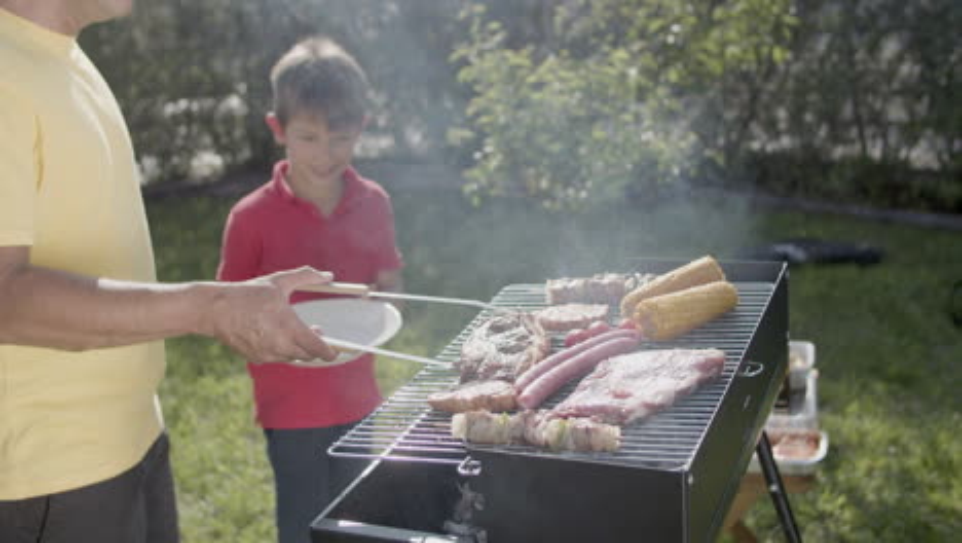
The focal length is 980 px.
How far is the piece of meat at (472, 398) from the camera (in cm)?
230.1
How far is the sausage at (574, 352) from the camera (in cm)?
250.2
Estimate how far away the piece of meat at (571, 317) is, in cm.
283.3
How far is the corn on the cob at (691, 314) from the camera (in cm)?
266.0
